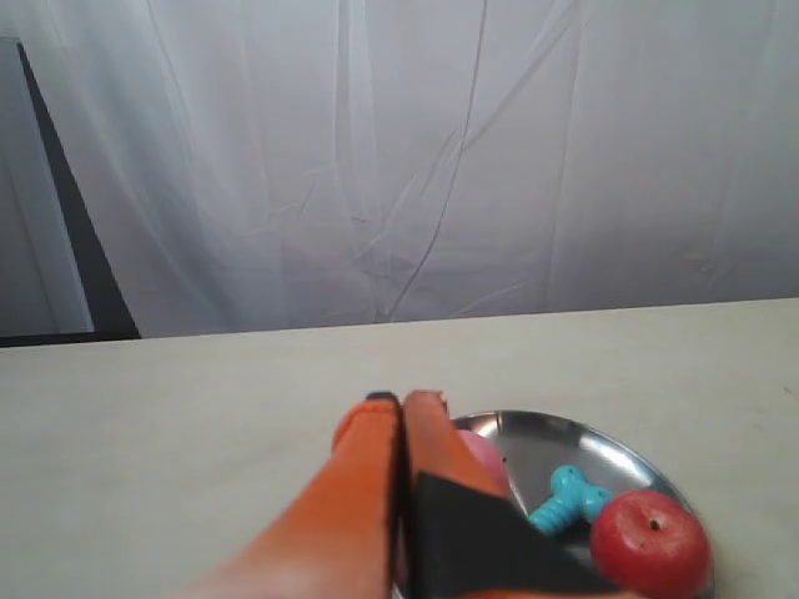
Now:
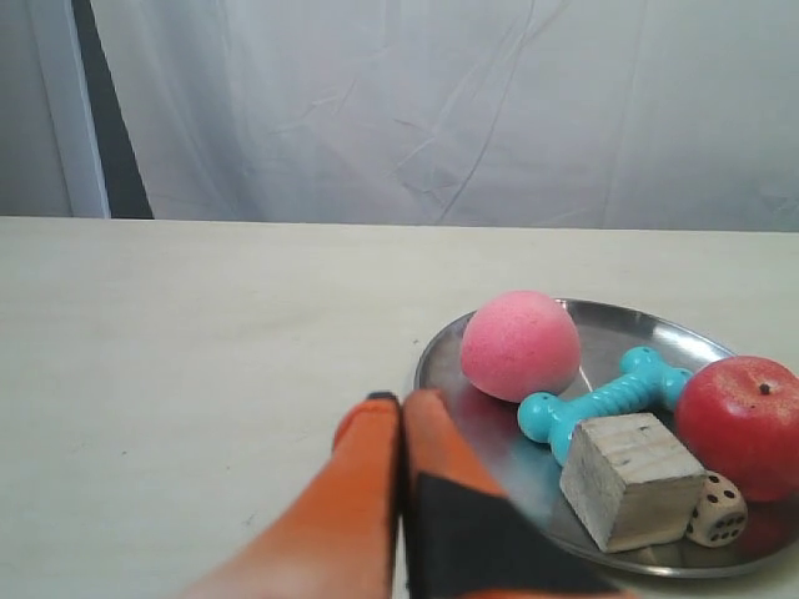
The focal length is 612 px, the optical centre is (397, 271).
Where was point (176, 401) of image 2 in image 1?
[174, 554]
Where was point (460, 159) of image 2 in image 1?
[413, 247]
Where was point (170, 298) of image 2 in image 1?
[159, 436]
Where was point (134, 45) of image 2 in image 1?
[103, 170]
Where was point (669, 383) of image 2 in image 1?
[589, 502]
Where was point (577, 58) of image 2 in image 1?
[510, 157]
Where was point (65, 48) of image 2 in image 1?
[36, 163]
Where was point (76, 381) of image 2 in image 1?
[86, 540]
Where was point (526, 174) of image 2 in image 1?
[474, 255]
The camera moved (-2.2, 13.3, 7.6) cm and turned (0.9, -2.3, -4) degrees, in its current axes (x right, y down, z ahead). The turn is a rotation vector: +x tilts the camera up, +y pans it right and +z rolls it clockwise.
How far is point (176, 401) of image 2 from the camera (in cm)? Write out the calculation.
Same point in image 1: (174, 554)
Lens distortion: small
With the camera's turn undone = (174, 554) rotated by (-0.9, 2.3, 4) degrees = (181, 546)
Shift in y = 546 - 401 = 145 px
Pixels from centre = 546 - 271 = 275 px
Depth = (focal length * move down - pixels from centre * move ahead) / shift = (612 * 13.3 - 275 * 7.6) / 145 = (8139.6 - 2090) / 145 = 6049.6 / 145 = 41.7 cm
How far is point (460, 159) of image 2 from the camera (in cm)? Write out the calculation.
Same point in image 1: (413, 247)
Lens distortion: small
With the camera's turn undone = (413, 247) rotated by (-0.9, 2.3, 4) degrees = (439, 259)
Shift in y = 259 - 159 = 100 px
Pixels from centre = 259 - 271 = -12 px
Depth = (focal length * move down - pixels from centre * move ahead) / shift = (612 * 13.3 - (-12) * 7.6) / 100 = (8139.6 - (-91.2)) / 100 = 8230.8 / 100 = 82.3 cm
